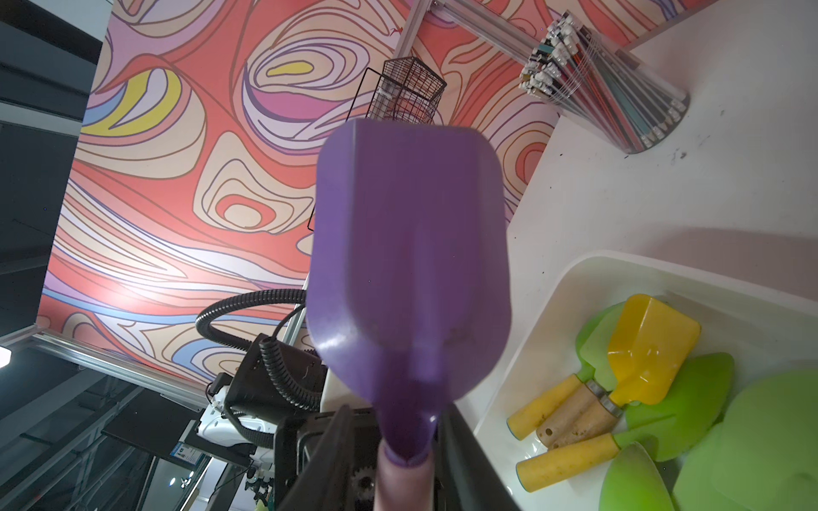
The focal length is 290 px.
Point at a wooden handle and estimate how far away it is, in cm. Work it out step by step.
Position in the image: (535, 412)
Opposite edges: (511, 431), (580, 380)
Size in the image = sqrt((580 - 511)**2 + (431 - 380)**2) = 86 px
Physical size ~ 9.9 cm
Depth = focal length * physical size / size in the image = 290 * 9.9 / 86 = 33.4 cm
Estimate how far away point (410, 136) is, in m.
0.084
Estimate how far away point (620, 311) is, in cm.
29.9
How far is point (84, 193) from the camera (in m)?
0.625
